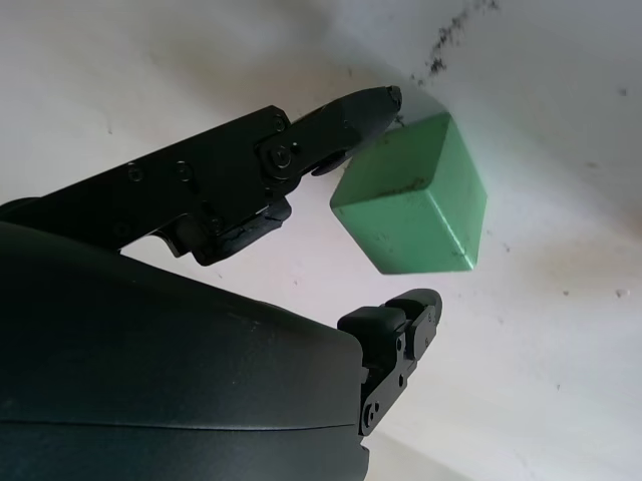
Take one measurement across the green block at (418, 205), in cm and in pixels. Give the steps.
Real span ≈ 6.4 cm
Edge pixels: (351, 236), (478, 178)
Span in the image = √((478 - 351)² + (236 - 178)²) = 140 px
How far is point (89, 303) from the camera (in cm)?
5.1
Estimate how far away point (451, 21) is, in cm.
13.9
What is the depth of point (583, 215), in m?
0.182
